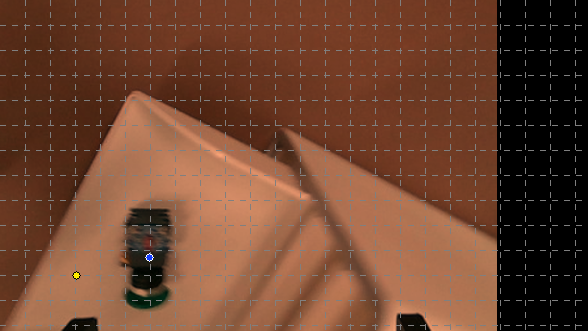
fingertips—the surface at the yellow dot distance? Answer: 14.4 inches
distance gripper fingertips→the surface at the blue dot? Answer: 12.0 inches
